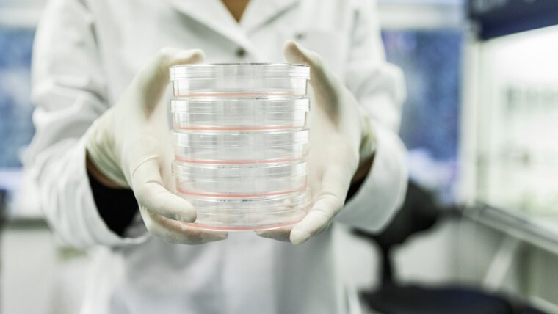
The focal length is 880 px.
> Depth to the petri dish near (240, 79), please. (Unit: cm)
Estimated at 60.7 cm.
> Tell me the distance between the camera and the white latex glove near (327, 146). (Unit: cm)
Approximately 68.5 cm.
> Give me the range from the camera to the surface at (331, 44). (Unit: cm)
It's roughly 80.7 cm from the lens.
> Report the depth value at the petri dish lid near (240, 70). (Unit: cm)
The depth is 60.3 cm.
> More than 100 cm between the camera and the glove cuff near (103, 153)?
No.
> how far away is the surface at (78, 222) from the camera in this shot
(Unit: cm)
Approximately 73.1 cm.
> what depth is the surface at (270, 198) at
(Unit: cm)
61.5 cm.
